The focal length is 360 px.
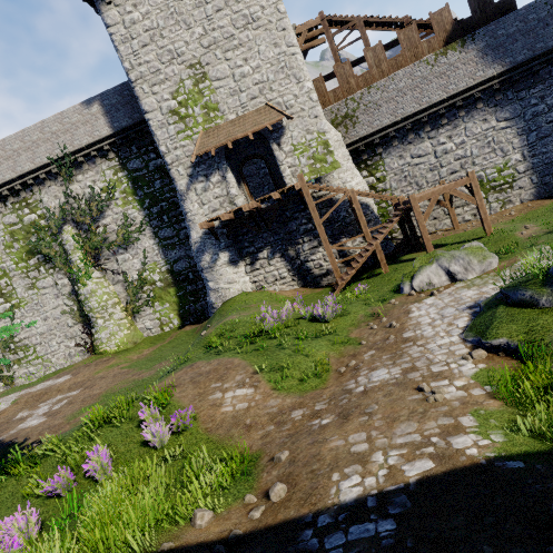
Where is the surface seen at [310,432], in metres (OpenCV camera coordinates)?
(0.70, 3.08, 6.92)

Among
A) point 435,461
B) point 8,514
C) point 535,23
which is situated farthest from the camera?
point 535,23

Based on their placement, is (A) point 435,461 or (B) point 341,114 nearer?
(A) point 435,461

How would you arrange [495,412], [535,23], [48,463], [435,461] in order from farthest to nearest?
[535,23] → [48,463] → [495,412] → [435,461]

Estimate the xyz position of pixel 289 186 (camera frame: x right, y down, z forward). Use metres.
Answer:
(0.81, -4.95, 19.73)

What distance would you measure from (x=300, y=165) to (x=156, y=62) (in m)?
10.1

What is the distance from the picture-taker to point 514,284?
839 cm

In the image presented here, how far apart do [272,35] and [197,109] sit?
5.88 meters

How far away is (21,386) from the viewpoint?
25717mm

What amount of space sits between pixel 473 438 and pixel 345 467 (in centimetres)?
193

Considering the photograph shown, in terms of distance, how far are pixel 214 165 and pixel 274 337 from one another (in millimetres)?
12864

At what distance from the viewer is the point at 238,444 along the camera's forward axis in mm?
7148

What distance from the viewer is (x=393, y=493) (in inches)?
174

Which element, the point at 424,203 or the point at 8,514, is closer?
the point at 8,514

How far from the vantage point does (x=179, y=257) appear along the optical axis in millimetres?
25952

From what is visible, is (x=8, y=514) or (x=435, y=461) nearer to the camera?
(x=435, y=461)

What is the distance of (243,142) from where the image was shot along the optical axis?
22.2 metres

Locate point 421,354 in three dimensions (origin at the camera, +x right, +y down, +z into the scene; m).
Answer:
(3.68, 1.97, 8.72)

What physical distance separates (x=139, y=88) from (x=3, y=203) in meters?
13.6

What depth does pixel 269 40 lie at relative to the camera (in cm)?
2042

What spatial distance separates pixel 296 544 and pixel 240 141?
21457 mm

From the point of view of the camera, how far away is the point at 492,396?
6054mm

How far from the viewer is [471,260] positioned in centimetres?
1321
